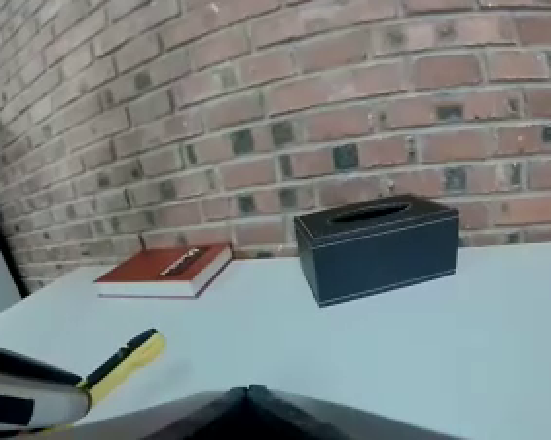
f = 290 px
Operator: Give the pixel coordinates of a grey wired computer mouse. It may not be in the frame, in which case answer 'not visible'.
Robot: not visible
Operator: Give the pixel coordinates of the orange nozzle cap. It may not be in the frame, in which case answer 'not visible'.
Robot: not visible
